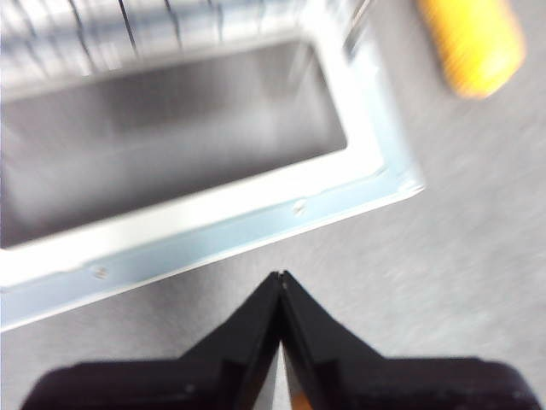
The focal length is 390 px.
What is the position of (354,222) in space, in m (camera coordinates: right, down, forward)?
(0.058, 0.013, 0.298)

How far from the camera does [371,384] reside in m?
0.053

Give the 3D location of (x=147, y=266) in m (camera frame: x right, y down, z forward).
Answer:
(-0.074, 0.034, 0.218)

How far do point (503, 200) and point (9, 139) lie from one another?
374mm

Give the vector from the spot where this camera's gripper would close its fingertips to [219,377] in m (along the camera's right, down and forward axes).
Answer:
(-0.009, -0.006, -0.068)

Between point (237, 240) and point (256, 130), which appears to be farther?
point (256, 130)

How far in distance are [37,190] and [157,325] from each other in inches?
4.70

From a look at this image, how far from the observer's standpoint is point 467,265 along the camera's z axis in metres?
0.312

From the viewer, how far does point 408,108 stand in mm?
318

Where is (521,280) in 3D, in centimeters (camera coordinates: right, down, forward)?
(19.9, 6.2, 32.0)

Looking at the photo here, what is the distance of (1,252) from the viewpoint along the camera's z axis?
0.208 m

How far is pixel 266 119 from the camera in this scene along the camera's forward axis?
0.294 meters

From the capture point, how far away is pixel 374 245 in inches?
11.76

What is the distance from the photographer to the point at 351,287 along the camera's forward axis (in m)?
0.292

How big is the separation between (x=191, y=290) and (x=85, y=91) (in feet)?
0.510

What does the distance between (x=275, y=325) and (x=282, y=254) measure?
17.7cm

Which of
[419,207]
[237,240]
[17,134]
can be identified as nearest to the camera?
[237,240]

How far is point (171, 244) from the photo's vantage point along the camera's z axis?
223 mm

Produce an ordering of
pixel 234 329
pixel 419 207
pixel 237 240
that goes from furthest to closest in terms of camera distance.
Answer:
pixel 419 207 > pixel 237 240 > pixel 234 329

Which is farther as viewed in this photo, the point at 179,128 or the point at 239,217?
the point at 179,128

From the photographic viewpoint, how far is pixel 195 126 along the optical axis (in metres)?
0.282

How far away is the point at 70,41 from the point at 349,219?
0.717ft

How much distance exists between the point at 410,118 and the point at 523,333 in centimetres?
19.7

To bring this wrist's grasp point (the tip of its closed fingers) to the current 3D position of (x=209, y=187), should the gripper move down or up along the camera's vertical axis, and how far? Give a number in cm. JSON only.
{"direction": "up", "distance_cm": 4.3}

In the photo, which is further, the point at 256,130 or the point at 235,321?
the point at 256,130

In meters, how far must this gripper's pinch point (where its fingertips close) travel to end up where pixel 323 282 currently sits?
0.170

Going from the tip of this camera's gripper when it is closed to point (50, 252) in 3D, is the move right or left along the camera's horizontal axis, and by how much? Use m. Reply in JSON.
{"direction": "left", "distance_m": 0.125}
